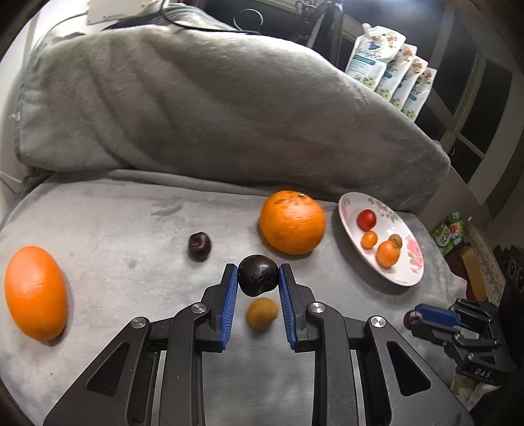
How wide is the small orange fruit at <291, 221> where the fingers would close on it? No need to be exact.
That'd be about 7 centimetres.
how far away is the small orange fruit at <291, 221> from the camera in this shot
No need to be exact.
It's about 19 centimetres away.
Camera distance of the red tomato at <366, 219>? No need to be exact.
Around 28 centimetres.
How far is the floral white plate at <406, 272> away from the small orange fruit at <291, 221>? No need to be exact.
approx 21 centimetres
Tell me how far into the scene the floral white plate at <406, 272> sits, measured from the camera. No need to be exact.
23 centimetres.
